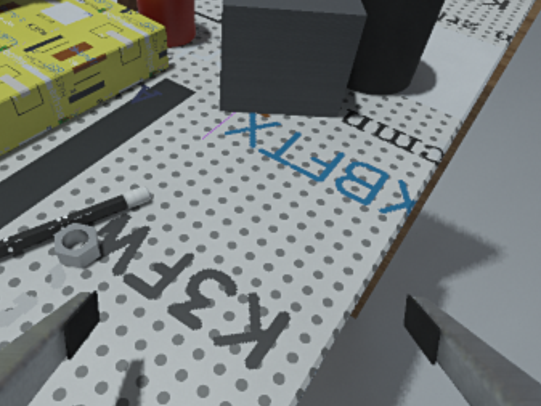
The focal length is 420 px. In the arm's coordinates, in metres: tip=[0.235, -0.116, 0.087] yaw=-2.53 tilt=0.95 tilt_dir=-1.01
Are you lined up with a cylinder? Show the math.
Cylinder: at (395, 12)
Going straight down, the gripper lands at: (241, 364)
Error right in the picture ≈ 0.075 m
Error up in the picture ≈ 0.180 m
Picture right, in the arm's axes = (cos(yaw), sin(yaw)) = (cos(-2.53), sin(-2.53)) = (-0.819, -0.574)
Picture up, in the arm's axes = (-sin(yaw), cos(yaw)) = (0.574, -0.819)
Move = error right × picture right + error up × picture up = 0.075 × (-0.819, -0.574) + 0.180 × (0.574, -0.819) = (0.042, -0.190) m
New position = tip + move = (0.235, -0.116) + (0.042, -0.190) = (0.277, -0.306) m
Length of the move = √(0.042² + (-0.190)²) = 0.195 m
Lined up (within 0.02 m)? 0.195 ≥ 0.02, so no
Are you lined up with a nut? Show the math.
Nut: at (73, 238)
Going straight down, the gripper lands at: (241, 364)
Error right in the picture ≈ -0.073 m
Error up in the picture ≈ 0.050 m
Picture right, in the arm's axes = (cos(yaw), sin(yaw)) = (cos(-2.53), sin(-2.53)) = (-0.819, -0.574)
Picture up, in the arm's axes = (-sin(yaw), cos(yaw)) = (0.574, -0.819)
Move = error right × picture right + error up × picture up = -0.073 × (-0.819, -0.574) + 0.050 × (0.574, -0.819) = (0.088, 0.001) m
New position = tip + move = (0.235, -0.116) + (0.088, 0.001) = (0.323, -0.115) m
Length of the move = √(0.088² + 0.001²) = 0.088 m
Lined up (within 0.02 m)? 0.088 ≥ 0.02, so no
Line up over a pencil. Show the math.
Pencil: at (0, 247)
Going straight down, the gripper lands at: (241, 364)
Error right in the picture ≈ -0.098 m
Error up in the picture ≈ 0.041 m
Picture right, in the arm's axes = (cos(yaw), sin(yaw)) = (cos(-2.53), sin(-2.53)) = (-0.819, -0.574)
Picture up, in the arm's axes = (-sin(yaw), cos(yaw)) = (0.574, -0.819)
Move = error right × picture right + error up × picture up = -0.098 × (-0.819, -0.574) + 0.041 × (0.574, -0.819) = (0.104, 0.023) m
New position = tip + move = (0.235, -0.116) + (0.104, 0.023) = (0.339, -0.093) m
Length of the move = √(0.104² + 0.023²) = 0.107 m
Lined up before moving (within 0.02 m)? 0.107 ≥ 0.02, so no
